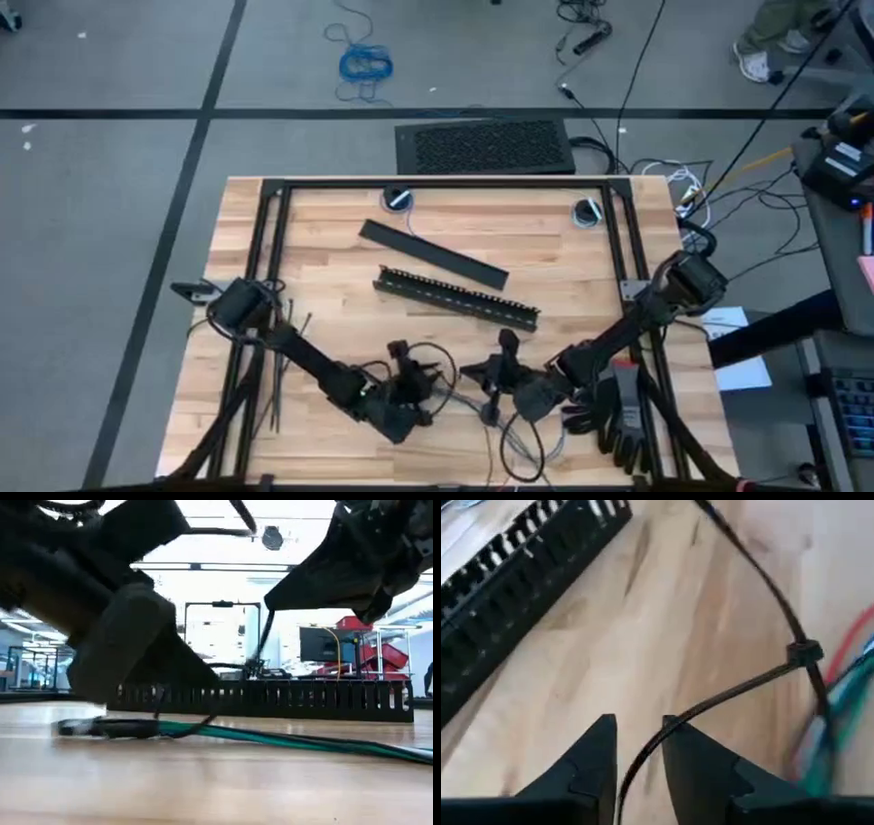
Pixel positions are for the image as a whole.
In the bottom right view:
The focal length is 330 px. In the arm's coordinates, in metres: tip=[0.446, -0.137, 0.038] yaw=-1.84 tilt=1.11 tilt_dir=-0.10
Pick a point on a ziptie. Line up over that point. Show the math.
Ziptie: at (732, 694)
Spot straight below the gripper: (666, 782)
Error right in the image ≈ 0.035 m
Error up in the image ≈ 0.032 m
Image right, in the arm's axes = (cos(yaw), sin(yaw)) = (cos(-1.84), sin(-1.84)) = (-0.266, -0.964)
Image up, in the arm's axes = (-sin(yaw), cos(yaw)) = (0.964, -0.266)
Move = error right · image right + error up · image up = 0.035 · (-0.266, -0.964) + 0.032 · (0.964, -0.266) = (0.022, -0.042) m
Target = tip + move = (0.446, -0.137) + (0.022, -0.042) = (0.468, -0.179) m
Length of the move = √(0.022² + (-0.042)²) = 0.047 m
Lined up already (within 0.02 m)? 0.047 ≥ 0.02, so no
